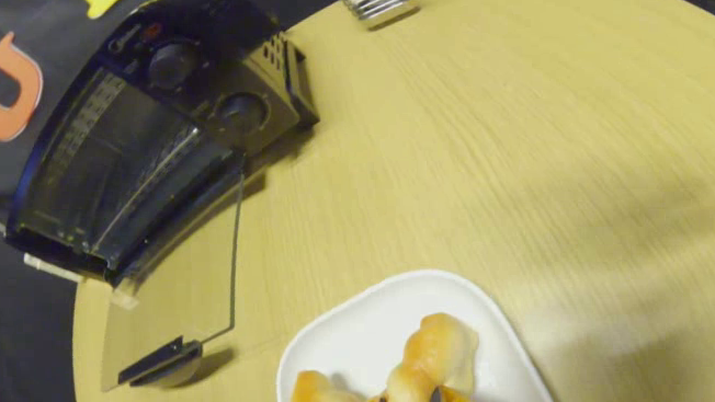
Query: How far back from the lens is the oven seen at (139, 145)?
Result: The depth is 27.9 centimetres.
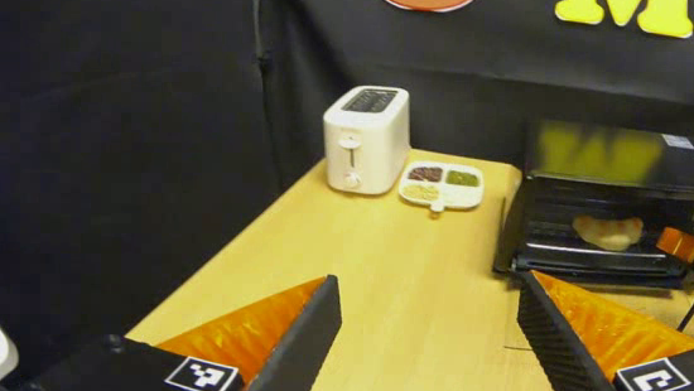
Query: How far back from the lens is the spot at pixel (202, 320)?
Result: The depth is 47.7 centimetres.
